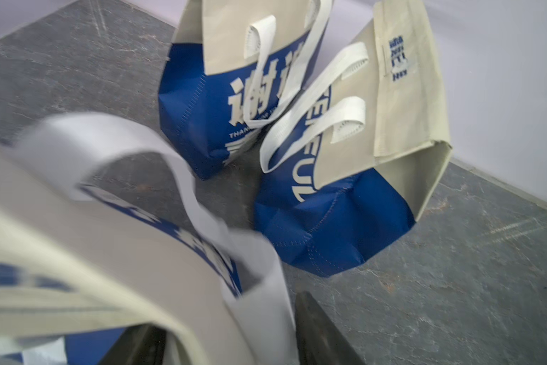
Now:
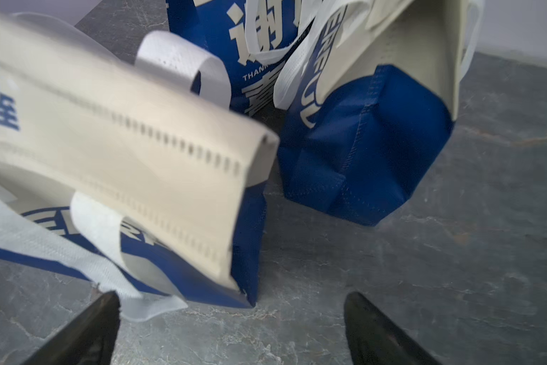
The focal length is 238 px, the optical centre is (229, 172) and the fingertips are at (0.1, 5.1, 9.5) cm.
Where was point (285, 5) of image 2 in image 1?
[274, 83]
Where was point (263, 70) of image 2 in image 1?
[247, 130]
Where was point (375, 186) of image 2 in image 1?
[340, 249]
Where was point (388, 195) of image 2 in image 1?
[348, 257]
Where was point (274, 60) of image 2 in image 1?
[259, 125]
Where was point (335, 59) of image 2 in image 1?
[333, 158]
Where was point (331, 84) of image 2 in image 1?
[331, 180]
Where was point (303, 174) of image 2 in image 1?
[276, 229]
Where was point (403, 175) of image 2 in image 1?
[365, 246]
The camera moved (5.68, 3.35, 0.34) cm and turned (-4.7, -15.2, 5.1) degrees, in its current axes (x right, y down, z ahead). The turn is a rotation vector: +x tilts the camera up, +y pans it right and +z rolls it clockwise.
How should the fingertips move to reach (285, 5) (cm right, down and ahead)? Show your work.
Same point in image 1: (274, 83)
Lens distortion: small
Corrected for the turn = (274, 83) rotated by (4.7, 15.2, -5.1) degrees = (337, 43)
Parallax in x = 337 - 285 = 52 px
Pixels from centre = 337 - 229 = 108 px
Depth = (focal length × move right - pixels from centre × move ahead) / parallax = (238 × 5.68 - 108 × 0.34) / 52 = (1351.84 - 36.72) / 52 = 1315.12 / 52 = 25.3 cm
Right of the camera ≈ 6.0 cm
Down from the camera ≈ -16.5 cm
From the fingertips = (right, down, depth) - fingertips = (6.0, -16.5, 25.3) - (0.1, 5.1, 9.5) = (5.9, -21.6, 15.8) cm
Between the fingers? no
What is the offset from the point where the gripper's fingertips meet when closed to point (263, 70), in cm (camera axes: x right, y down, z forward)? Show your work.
Same point in image 1: (247, 130)
Lens distortion: small
Corrected for the turn = (247, 130) rotated by (4.7, 15.2, -5.1) degrees = (309, 102)
Parallax in x = 309 - 263 = 46 px
Pixels from centre = 309 - 229 = 80 px
Depth = (focal length × move right - pixels from centre × move ahead) / parallax = (238 × 5.68 - 80 × 0.34) / 46 = (1351.84 - 27.2) / 46 = 1324.64 / 46 = 28.8 cm
Right of the camera ≈ 4.2 cm
Down from the camera ≈ -11.4 cm
From the fingertips = (right, down, depth) - fingertips = (4.2, -11.4, 28.8) - (0.1, 5.1, 9.5) = (4.1, -16.5, 19.3) cm
Between the fingers? no
